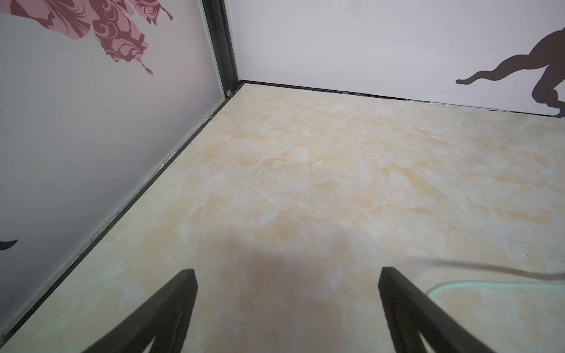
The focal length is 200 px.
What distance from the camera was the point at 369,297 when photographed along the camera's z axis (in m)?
0.160

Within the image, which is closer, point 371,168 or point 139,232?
point 139,232

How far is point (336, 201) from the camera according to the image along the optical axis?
0.731 ft

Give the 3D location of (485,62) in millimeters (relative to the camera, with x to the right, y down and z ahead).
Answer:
(343, -168, 337)

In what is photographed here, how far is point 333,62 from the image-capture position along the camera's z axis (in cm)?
39.6

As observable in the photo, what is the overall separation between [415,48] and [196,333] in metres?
0.476

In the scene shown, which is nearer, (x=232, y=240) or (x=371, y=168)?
(x=232, y=240)

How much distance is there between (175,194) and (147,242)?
5.7 cm

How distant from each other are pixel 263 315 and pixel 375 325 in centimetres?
8.5

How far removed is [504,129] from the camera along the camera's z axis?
304 mm

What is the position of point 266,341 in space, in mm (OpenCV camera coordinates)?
(-14, 118, 144)

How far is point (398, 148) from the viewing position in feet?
0.916

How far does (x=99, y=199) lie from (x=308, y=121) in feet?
1.020

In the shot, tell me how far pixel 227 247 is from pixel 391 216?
0.561ft

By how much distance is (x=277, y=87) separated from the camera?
16.23 inches

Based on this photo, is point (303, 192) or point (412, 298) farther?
point (303, 192)

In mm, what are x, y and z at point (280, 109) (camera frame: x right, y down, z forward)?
(-9, -98, 356)

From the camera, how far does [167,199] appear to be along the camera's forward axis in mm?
230

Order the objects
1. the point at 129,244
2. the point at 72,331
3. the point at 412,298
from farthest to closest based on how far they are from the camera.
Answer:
1. the point at 129,244
2. the point at 72,331
3. the point at 412,298

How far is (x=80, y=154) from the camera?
0.753ft

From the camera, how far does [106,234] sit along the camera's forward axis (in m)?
0.202

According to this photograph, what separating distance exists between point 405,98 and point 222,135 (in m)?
0.364

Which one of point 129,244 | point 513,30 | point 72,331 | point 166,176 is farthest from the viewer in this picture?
point 513,30
